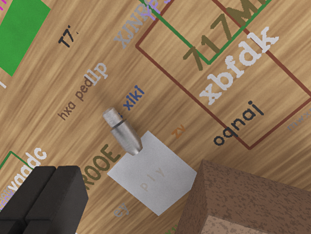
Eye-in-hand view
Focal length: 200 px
the plug located at (123, 131) to the spot at (224, 31) depth separation: 2.0 centimetres
direct distance the plug located at (123, 131)–the spot at (224, 31): 9.6 centimetres
depth of the spot at (206, 146): 15.7 centimetres
closer to camera (the spot at (14, 39) vs the spot at (90, 201)): The spot at (14, 39)
3D dist the spot at (206, 146) to the spot at (90, 201): 12.0 centimetres
camera range to the spot at (138, 203): 18.6 centimetres
